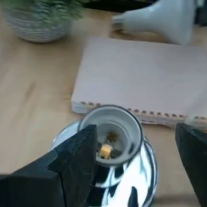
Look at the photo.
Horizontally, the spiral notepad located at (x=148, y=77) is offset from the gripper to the right.
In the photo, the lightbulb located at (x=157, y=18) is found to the right of the gripper.
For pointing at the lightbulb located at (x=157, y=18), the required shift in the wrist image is up.
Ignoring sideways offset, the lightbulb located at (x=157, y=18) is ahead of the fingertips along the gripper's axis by 0.20 m.
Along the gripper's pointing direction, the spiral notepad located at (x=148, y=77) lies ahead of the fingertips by 0.15 m.
